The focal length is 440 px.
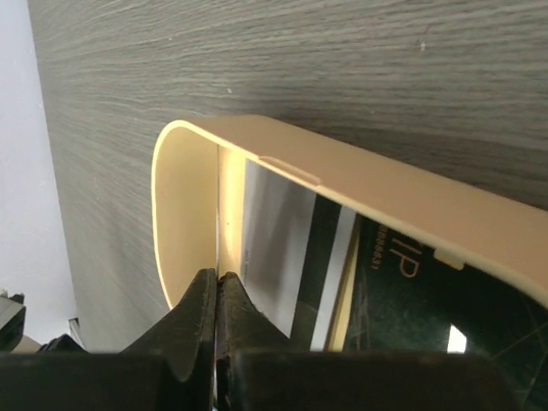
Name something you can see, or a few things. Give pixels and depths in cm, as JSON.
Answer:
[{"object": "oval tan tray", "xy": [429, 195], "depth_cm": 11.0}]

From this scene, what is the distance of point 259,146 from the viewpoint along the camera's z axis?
0.132 m

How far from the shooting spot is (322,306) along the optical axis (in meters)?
0.169

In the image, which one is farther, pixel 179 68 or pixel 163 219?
pixel 179 68

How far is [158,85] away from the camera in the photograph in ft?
0.913

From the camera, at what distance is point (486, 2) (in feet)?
0.377

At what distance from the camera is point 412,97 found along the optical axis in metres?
0.135

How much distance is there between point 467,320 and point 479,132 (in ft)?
0.167

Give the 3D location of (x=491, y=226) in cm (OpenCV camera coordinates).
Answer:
(4.4, 0.5, 9.6)

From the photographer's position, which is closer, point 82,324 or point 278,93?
point 278,93

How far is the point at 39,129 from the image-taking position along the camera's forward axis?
67.2cm

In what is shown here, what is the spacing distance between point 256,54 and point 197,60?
0.055 m

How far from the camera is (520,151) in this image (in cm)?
11.4

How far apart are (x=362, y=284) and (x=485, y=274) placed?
0.042 meters

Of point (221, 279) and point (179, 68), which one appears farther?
point (179, 68)

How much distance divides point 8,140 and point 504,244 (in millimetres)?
731

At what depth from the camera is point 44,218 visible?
0.702m

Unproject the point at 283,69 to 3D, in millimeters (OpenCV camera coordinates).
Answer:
(3, -54, 179)
